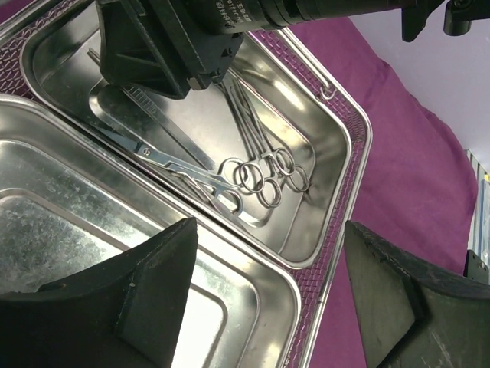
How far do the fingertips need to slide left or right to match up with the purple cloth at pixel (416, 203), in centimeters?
right 21
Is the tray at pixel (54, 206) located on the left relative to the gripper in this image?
yes
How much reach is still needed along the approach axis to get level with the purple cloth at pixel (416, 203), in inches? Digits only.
8
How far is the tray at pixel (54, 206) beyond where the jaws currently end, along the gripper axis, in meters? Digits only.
0.04
